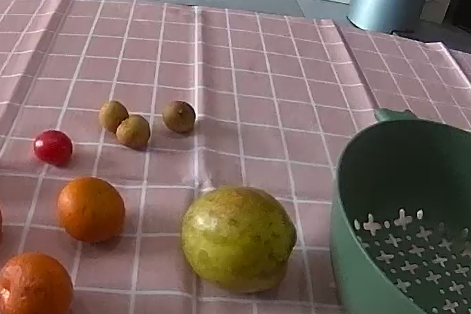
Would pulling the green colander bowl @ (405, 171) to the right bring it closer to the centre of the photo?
No.
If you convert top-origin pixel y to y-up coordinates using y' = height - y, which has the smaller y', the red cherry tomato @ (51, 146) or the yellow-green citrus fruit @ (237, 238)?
The yellow-green citrus fruit.
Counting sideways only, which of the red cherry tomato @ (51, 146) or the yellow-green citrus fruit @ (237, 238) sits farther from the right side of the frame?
The red cherry tomato.
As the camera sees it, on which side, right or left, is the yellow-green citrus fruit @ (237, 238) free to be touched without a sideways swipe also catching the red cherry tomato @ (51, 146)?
Right.
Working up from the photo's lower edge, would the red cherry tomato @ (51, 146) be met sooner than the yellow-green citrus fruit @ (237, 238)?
No.
